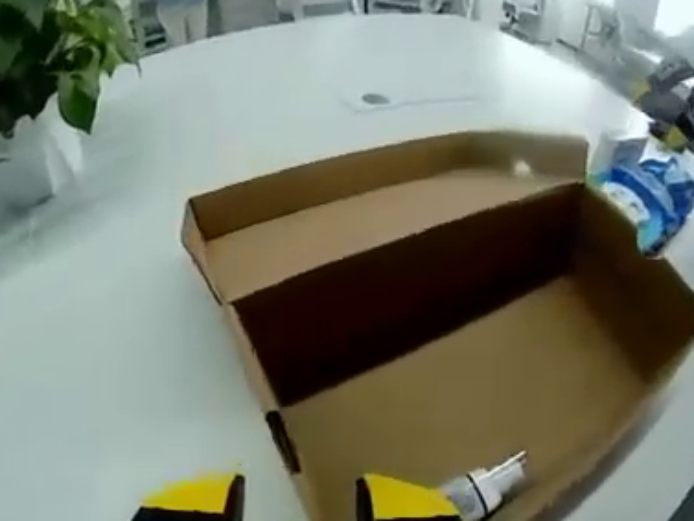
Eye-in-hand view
Q1. From where this photo was taken, how far away is the brown shoe box at (404, 288)?
A) 14 cm B) 24 cm
A1. B

Q2. Say how far the brown shoe box at (404, 288) is from the small silver tube at (490, 486).
A) 7 cm B) 13 cm C) 2 cm D) 4 cm
A2. B

Q3. Measured from the camera, is the small silver tube at (490, 486) farther than the point at (418, 102)?
A) No B) Yes
A3. A

Q4. What's the distance from my viewpoint to the point at (551, 28)?
A) 344 cm B) 164 cm
A4. A

Q5. Checking: how far is the table at (6, 372) from my camera right now?
A) 23 cm B) 37 cm C) 9 cm D) 15 cm
A5. A

Q6. The point at (74, 151) further away than the point at (514, 39)?
A) No B) Yes
A6. A

Q7. Which is the more distant of the point at (56, 269) and the point at (89, 347)?
A) the point at (56, 269) B) the point at (89, 347)
A7. A

Q8. Along the viewing direction, how far away is the point at (92, 212)?
A) 138 cm B) 264 cm C) 72 cm D) 37 cm
A8. D

